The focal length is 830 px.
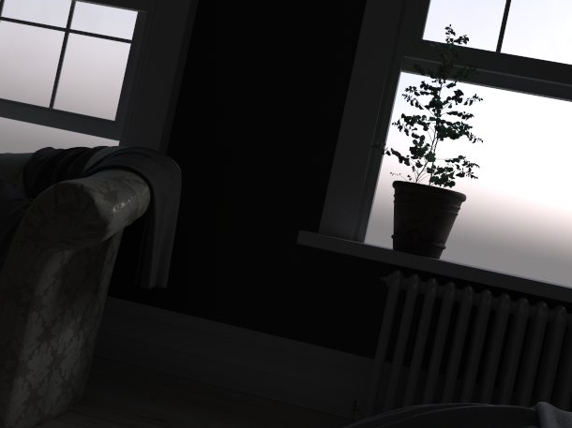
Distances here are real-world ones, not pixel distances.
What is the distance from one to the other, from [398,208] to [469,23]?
103cm

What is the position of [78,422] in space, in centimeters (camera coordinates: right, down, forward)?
(-82, 83, 331)

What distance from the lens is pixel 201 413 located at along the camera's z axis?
12.6ft

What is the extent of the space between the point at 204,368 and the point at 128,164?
1.59m

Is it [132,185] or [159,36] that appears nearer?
[132,185]

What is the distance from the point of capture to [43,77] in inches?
185

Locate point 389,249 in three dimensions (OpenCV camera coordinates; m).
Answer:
(0.51, 0.17, 4.07)

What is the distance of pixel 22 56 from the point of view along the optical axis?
15.5 ft

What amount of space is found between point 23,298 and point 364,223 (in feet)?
6.30

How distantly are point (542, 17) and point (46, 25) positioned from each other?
270 centimetres

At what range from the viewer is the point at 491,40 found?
13.9ft

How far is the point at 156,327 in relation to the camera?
454 cm

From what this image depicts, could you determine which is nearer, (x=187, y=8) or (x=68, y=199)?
(x=68, y=199)

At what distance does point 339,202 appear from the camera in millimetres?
4276

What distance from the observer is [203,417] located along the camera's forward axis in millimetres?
3775

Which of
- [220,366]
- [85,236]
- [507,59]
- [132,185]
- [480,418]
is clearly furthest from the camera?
[220,366]

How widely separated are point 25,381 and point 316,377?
1801mm

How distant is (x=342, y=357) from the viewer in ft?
14.4

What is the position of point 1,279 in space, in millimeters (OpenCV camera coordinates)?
(-1000, 231, 2933)

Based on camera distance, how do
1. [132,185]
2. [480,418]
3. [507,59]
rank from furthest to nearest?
1. [507,59]
2. [132,185]
3. [480,418]

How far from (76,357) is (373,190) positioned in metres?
1.73

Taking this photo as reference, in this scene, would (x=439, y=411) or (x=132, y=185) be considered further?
(x=132, y=185)

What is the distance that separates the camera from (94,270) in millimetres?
3330
